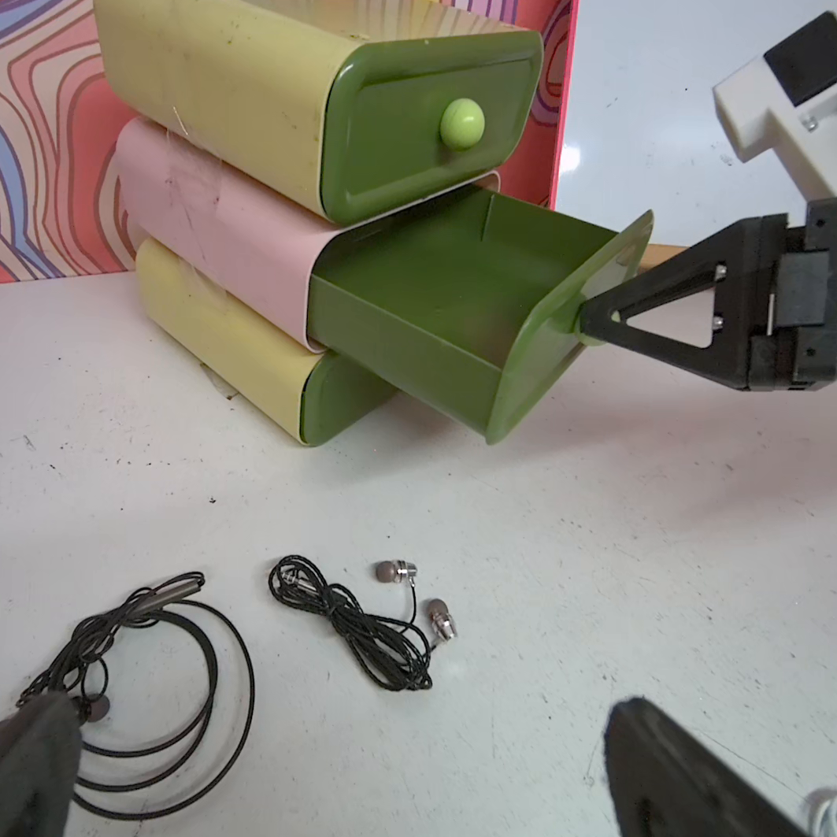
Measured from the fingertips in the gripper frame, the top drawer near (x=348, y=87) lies 0.002 m left, 0.108 m up and 0.204 m forward.
